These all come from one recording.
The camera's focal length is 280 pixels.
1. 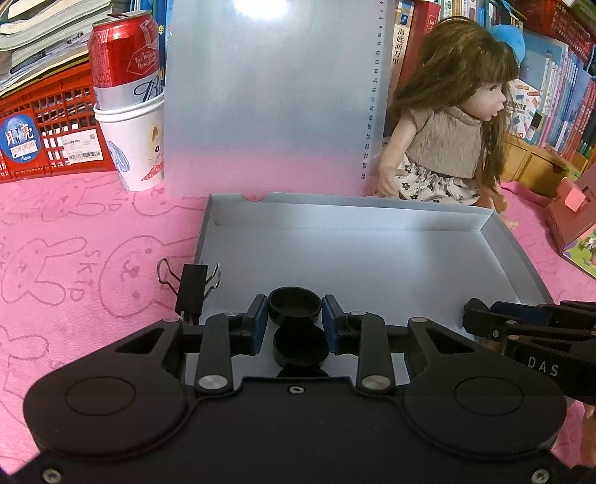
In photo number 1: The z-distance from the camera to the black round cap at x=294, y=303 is 0.165 meters.
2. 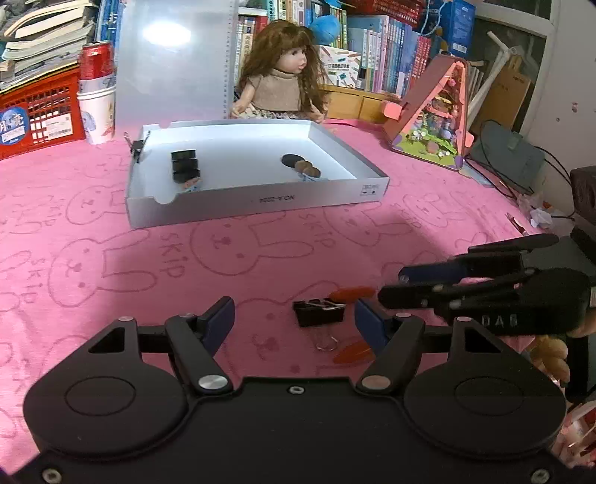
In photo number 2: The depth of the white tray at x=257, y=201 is 0.268 meters.
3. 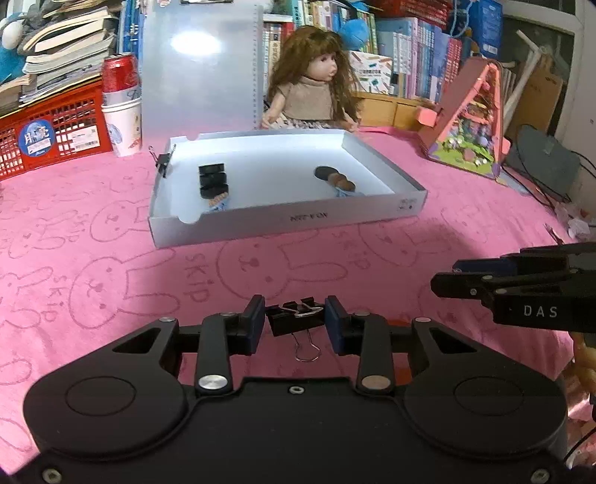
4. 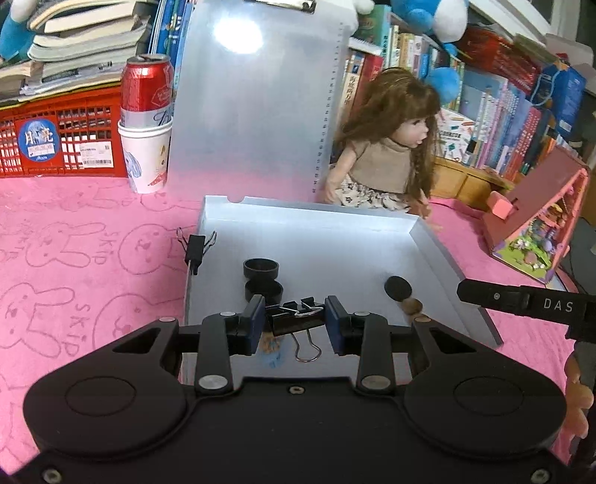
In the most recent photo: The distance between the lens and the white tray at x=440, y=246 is 0.333 meters.
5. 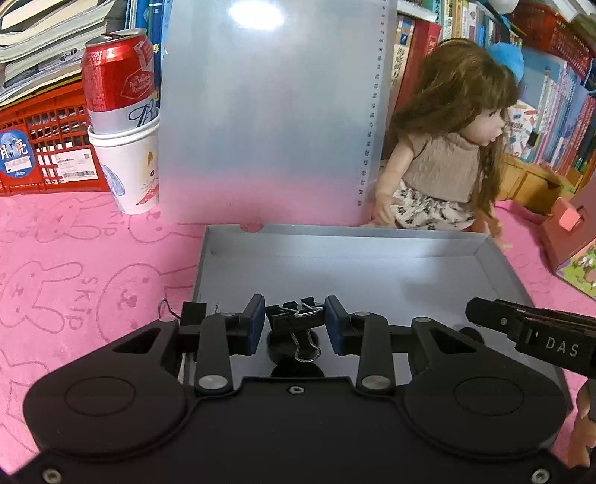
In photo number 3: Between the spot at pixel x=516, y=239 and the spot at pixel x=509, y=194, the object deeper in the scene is the spot at pixel x=509, y=194.
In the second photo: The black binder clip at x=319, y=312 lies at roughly 0.184 meters from the camera.
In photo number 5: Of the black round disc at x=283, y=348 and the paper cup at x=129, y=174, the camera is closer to the black round disc.
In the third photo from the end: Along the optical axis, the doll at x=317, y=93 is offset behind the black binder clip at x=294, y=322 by 0.324 meters.
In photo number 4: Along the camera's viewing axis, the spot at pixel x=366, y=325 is 0.093 meters out.
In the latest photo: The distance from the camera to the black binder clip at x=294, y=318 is 0.140 meters.
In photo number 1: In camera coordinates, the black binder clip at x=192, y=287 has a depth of 0.149 meters.
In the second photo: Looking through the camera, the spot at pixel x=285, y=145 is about 0.440 meters away.
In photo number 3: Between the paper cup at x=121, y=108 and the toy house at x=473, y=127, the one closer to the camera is the paper cup.
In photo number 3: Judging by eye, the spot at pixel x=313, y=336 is 0.181 meters from the camera.
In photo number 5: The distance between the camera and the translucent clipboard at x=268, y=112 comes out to 0.238 meters.
